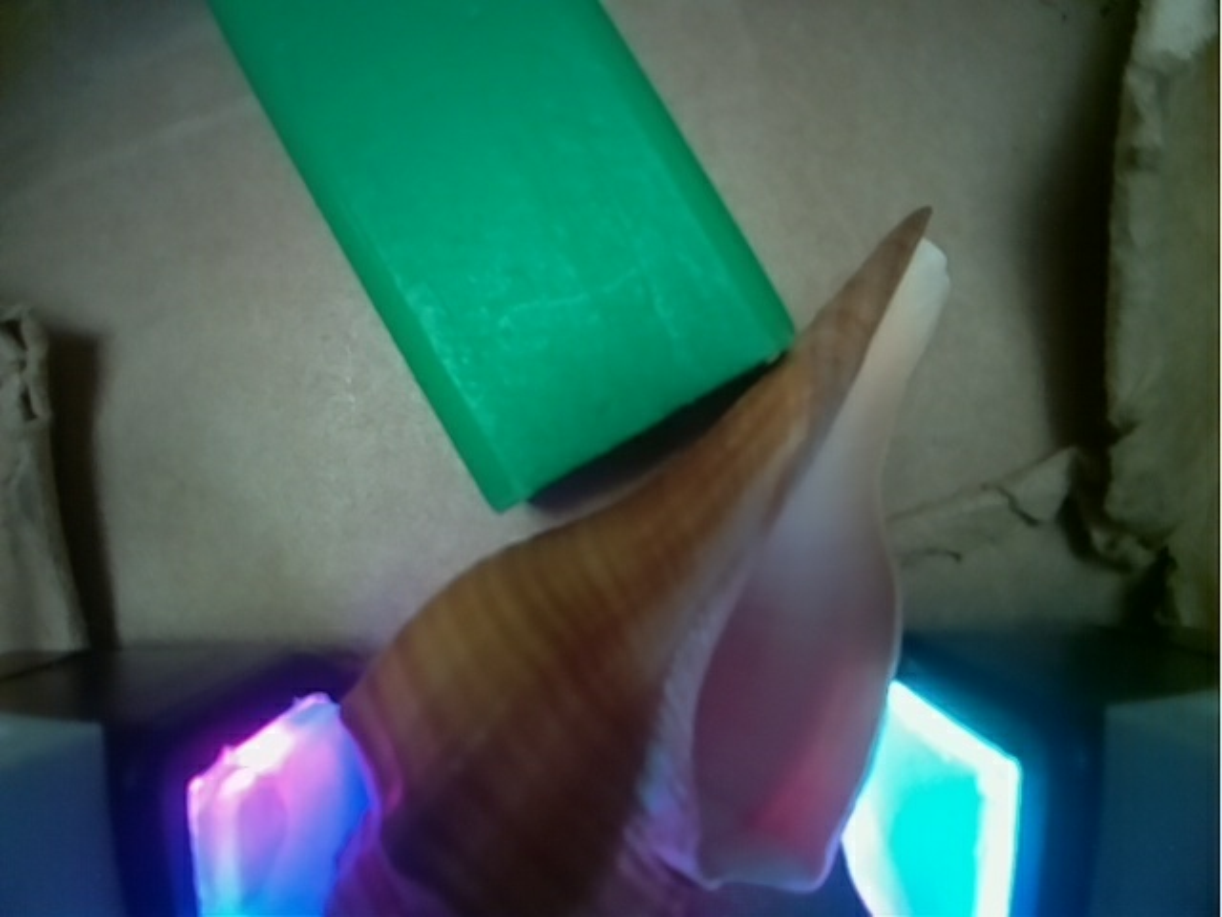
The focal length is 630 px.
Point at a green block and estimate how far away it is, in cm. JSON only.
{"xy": [566, 285], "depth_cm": 5.1}
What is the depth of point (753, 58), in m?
0.064
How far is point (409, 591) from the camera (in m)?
0.065
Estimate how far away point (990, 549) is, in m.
0.063
